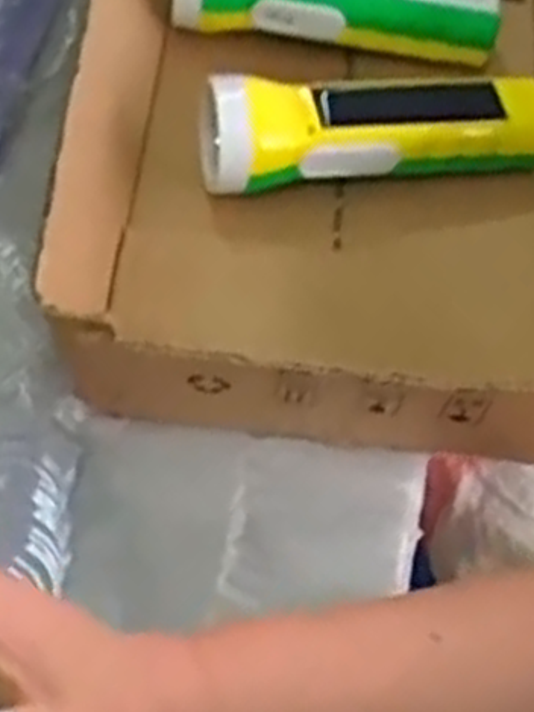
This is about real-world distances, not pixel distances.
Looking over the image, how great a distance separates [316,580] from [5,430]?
14.0cm

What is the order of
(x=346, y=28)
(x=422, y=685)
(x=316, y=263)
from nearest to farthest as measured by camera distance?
(x=422, y=685) < (x=316, y=263) < (x=346, y=28)

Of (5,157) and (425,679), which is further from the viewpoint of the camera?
(5,157)

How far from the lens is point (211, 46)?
24.61 inches

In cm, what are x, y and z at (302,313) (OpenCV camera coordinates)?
(1.6, -1.9, 53.7)

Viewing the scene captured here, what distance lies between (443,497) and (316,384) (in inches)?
12.39

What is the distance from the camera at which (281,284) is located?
0.533 meters

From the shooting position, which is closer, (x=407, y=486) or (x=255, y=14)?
(x=407, y=486)

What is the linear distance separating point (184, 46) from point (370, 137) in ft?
0.454

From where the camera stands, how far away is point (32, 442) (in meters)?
0.459

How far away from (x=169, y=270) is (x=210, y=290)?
0.83 inches

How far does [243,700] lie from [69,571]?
14.7 centimetres

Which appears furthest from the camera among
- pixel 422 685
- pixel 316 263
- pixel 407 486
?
pixel 316 263

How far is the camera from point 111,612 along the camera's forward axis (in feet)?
1.421

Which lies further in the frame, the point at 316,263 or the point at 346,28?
the point at 346,28

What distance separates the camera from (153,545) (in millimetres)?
451

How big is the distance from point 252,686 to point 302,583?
133mm

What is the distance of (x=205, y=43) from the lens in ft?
2.049

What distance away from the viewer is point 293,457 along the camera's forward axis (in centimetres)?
47.5

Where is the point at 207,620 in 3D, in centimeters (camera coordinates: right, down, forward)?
(-2.3, 10.1, 43.0)

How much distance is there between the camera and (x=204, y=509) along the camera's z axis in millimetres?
461

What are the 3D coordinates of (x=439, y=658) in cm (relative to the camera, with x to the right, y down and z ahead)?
(5.2, 9.2, 34.4)

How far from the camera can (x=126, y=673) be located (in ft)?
0.979
